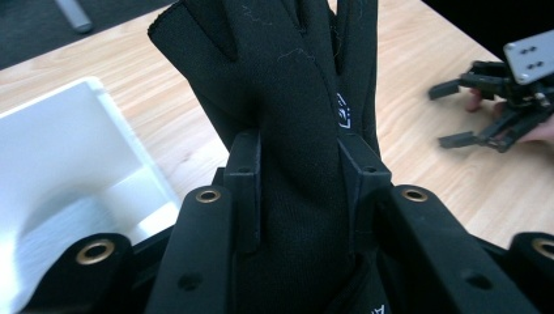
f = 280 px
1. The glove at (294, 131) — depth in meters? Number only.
0.098
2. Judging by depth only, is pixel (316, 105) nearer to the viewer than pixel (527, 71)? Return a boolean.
True
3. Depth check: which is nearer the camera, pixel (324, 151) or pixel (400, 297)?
pixel (400, 297)
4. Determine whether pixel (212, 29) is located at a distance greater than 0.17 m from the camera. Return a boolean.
False
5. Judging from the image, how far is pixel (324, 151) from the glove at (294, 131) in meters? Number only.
0.012
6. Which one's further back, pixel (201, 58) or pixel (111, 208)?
pixel (111, 208)
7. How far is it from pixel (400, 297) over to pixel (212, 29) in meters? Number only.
0.099
